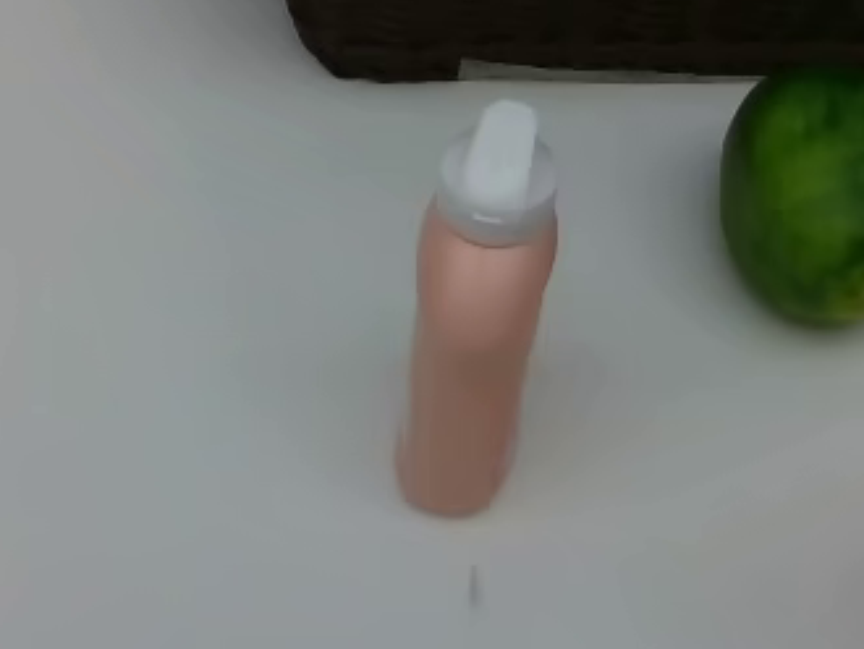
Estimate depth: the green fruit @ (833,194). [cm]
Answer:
44.2 centimeters.
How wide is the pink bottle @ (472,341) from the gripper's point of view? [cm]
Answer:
2.9 centimeters.
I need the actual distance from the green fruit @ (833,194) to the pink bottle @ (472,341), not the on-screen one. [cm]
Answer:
13.3 centimeters.
